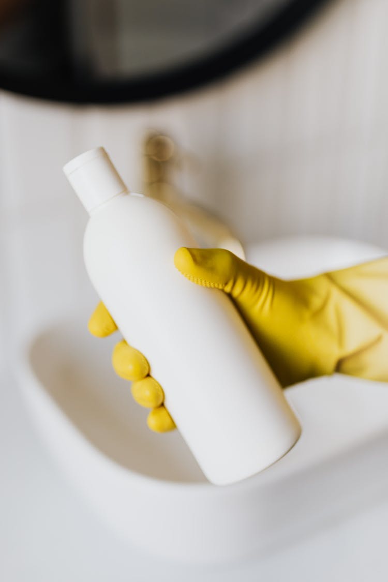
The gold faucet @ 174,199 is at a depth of 87.6 centimeters.
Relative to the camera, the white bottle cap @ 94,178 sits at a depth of 50.2 centimeters.
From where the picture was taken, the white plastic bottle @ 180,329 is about 49.5 centimeters away.
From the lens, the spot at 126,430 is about 74.4 centimeters away.
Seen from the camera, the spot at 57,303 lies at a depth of 95.5 centimeters.
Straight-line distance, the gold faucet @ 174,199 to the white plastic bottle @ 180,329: 39.6 centimeters.
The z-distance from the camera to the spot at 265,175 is 106.0 centimeters.
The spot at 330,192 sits 115.4 centimeters from the camera.
